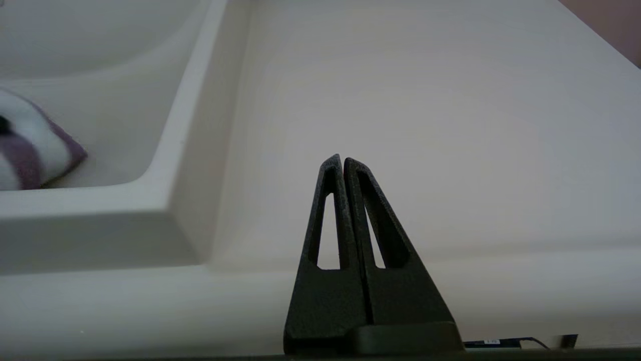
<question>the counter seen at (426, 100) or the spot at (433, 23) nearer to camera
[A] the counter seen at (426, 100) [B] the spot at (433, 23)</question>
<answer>[A] the counter seen at (426, 100)</answer>
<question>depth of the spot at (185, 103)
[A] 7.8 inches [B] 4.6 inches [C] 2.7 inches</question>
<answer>[A] 7.8 inches</answer>
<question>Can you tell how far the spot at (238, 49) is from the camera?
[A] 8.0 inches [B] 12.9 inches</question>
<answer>[B] 12.9 inches</answer>
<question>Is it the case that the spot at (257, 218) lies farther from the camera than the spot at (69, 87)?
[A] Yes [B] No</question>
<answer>[B] No</answer>
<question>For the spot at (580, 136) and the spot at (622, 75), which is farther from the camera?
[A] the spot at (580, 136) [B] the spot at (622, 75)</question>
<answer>[B] the spot at (622, 75)</answer>
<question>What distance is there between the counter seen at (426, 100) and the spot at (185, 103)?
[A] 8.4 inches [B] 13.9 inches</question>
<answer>[A] 8.4 inches</answer>
